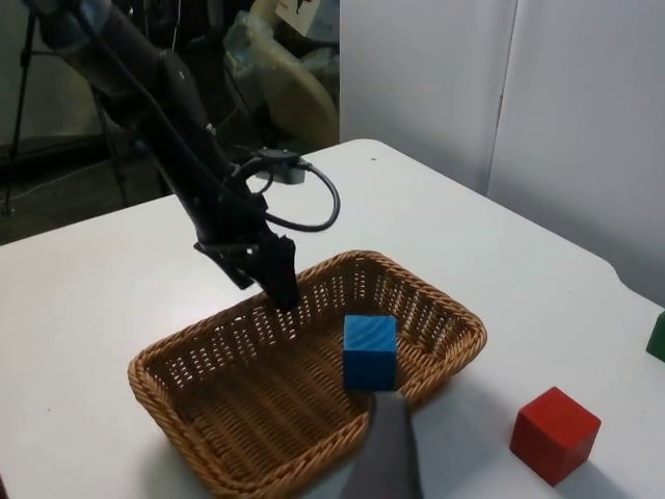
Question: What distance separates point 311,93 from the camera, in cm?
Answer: 196.7 cm

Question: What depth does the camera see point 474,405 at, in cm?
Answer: 61.2 cm

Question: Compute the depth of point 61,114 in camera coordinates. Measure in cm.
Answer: 255.7 cm

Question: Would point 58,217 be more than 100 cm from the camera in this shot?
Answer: Yes

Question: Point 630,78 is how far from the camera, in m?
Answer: 0.753 m

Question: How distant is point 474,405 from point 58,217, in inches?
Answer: 83.1 in

